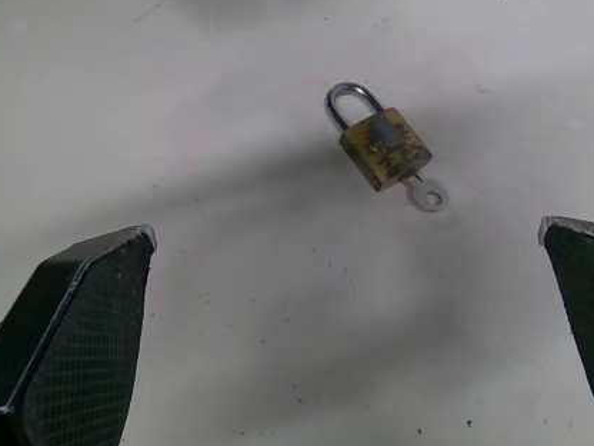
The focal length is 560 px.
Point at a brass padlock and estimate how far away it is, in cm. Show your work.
Pixel: (381, 143)
Endpoints: (335, 85), (435, 210)
Apparent span = √((435 − 335)² + (210 − 85)²) = 160 px
Actual span ≈ 5.9 cm
Distance from the camera = focal length × actual span ÷ apparent span = 560 × 5.9 ÷ 160 = 20.6 cm
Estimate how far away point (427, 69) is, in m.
0.223
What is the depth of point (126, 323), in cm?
8.7
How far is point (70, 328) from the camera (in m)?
0.067
